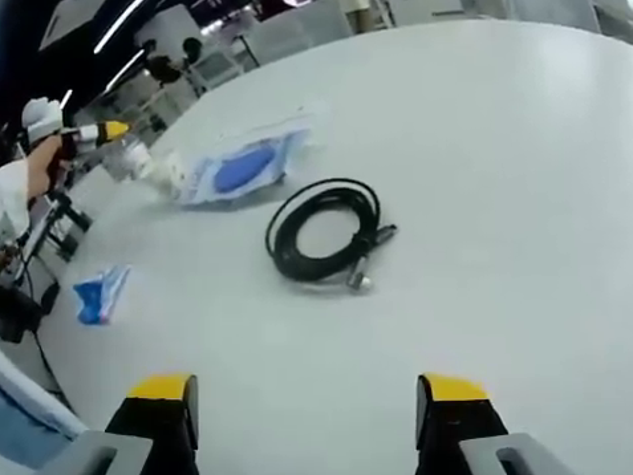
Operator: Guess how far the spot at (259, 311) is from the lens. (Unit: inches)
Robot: 9.2 inches or so.
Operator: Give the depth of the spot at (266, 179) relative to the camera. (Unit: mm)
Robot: Somewhere near 327 millimetres.
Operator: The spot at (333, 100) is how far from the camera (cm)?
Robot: It's 45.3 centimetres away.
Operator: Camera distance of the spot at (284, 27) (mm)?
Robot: The camera is 963 millimetres from the spot at (284, 27).
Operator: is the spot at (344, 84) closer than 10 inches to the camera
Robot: No
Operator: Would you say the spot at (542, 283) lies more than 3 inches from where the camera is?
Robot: Yes
